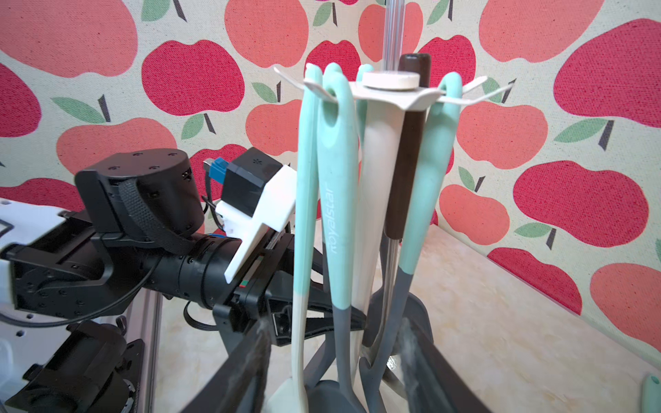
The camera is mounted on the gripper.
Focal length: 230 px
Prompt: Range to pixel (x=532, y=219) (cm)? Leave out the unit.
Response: 50.2

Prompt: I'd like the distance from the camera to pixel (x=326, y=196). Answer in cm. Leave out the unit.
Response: 10.8

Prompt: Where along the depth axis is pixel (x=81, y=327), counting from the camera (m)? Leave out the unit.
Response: 0.286

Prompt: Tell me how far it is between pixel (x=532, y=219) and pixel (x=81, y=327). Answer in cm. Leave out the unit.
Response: 78.2

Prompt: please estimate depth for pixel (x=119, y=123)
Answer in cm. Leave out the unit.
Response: 45.5

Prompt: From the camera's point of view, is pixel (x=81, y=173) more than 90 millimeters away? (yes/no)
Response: yes

